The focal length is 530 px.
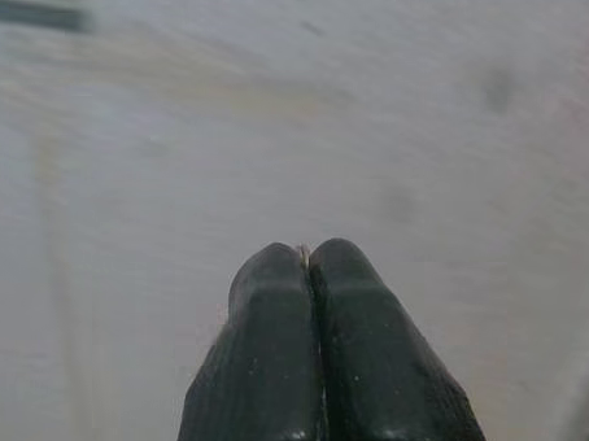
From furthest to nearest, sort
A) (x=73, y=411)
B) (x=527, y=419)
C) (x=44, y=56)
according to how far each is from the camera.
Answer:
(x=73, y=411)
(x=527, y=419)
(x=44, y=56)

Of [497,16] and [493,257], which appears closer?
[497,16]

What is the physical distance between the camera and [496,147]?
9.64 inches

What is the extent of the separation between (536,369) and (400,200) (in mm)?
126

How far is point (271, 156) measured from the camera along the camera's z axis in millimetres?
263

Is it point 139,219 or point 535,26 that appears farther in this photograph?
point 139,219

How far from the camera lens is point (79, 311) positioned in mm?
330

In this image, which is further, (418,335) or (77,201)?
(77,201)

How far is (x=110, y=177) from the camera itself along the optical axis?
28.2 cm

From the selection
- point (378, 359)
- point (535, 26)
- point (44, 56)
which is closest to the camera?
point (378, 359)

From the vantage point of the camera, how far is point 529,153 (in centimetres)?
24.4

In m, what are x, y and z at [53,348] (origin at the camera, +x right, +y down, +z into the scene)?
(-0.166, 0.088, 0.349)

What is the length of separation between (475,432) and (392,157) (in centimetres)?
20.1

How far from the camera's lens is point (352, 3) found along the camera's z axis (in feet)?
0.742

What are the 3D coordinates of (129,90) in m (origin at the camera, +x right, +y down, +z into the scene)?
(-0.083, -0.065, 0.258)

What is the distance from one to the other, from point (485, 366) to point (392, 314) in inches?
10.06

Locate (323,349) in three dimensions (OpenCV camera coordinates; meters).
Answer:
(0.004, 0.017, 0.070)

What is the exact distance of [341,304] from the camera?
7.4 cm

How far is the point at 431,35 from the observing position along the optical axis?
0.228m

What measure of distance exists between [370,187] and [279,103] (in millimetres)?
61

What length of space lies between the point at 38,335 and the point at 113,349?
5.6 cm

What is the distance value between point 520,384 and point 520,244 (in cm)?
9.0

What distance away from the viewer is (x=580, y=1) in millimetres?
215
